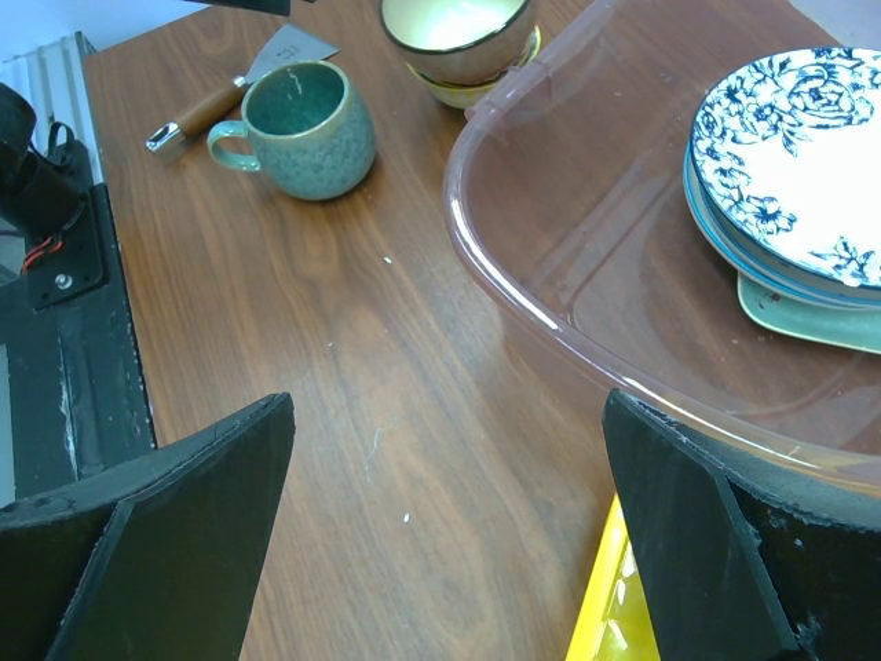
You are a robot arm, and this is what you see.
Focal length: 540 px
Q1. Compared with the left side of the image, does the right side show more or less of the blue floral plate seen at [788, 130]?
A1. more

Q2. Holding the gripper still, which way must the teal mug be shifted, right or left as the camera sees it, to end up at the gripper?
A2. right

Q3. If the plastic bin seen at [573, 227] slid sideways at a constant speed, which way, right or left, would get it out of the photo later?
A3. left

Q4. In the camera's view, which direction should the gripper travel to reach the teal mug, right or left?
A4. left

